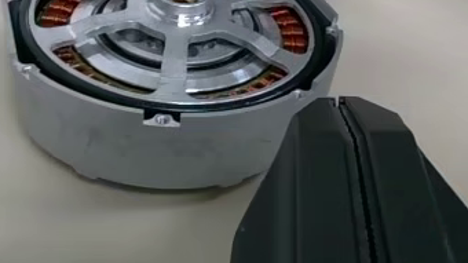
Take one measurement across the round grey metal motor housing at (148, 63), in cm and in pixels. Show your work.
Physical size ~ 7.9 cm
Endpoints: (11, 63), (335, 63)
Size in the image = 335 - 11 = 324 px
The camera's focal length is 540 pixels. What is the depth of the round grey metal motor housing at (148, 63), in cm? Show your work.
Depth = focal length * physical size / size in the image = 540 * 7.9 / 324 = 13.2 cm
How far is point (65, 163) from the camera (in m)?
0.14
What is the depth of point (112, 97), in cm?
12.0
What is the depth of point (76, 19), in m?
0.14
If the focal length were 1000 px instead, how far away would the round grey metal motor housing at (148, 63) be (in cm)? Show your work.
Depth = focal length * physical size / size in the image = 1000 * 7.9 / 324 = 24.4 cm
